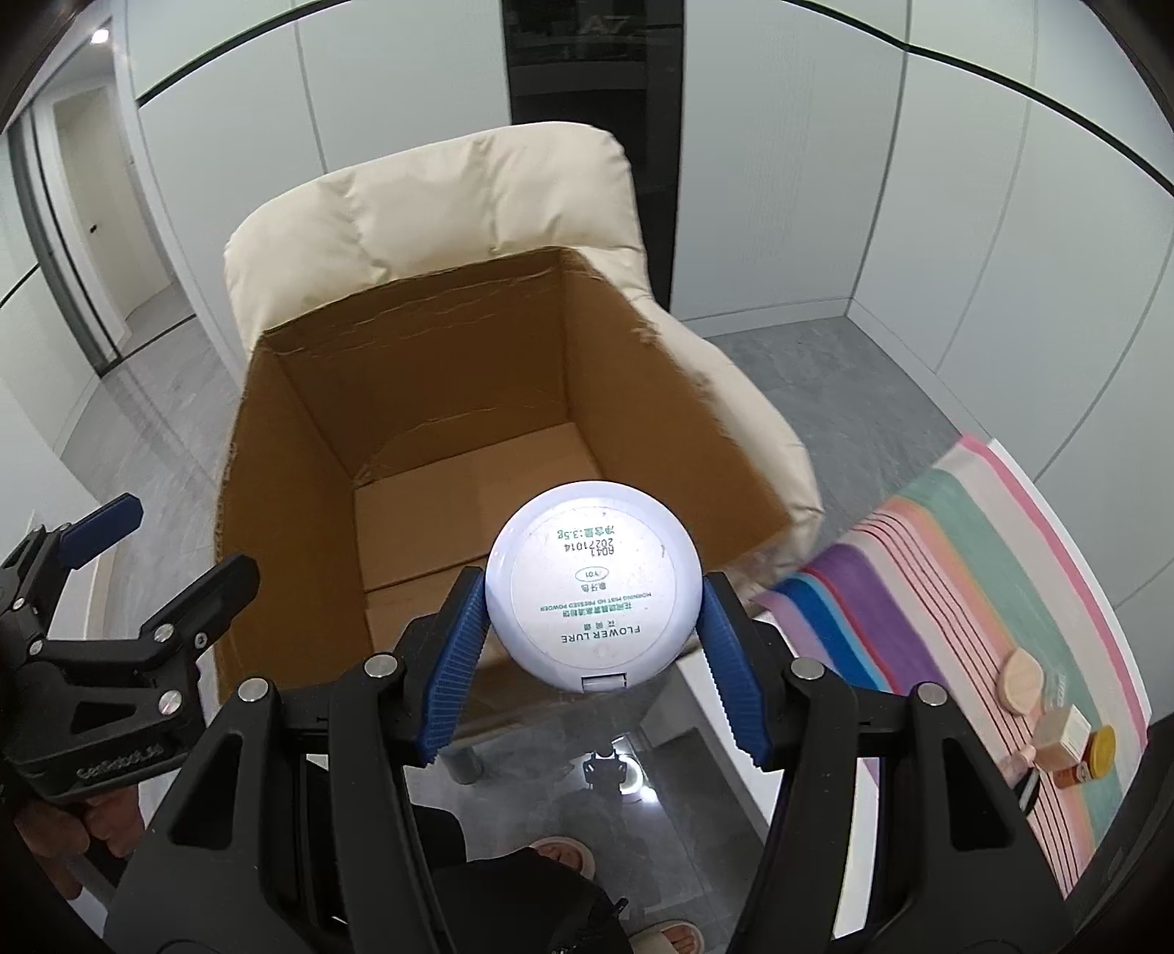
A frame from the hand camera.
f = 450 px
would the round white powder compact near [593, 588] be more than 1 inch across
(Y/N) Y.
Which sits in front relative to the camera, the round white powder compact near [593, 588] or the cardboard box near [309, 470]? The round white powder compact, it seems.
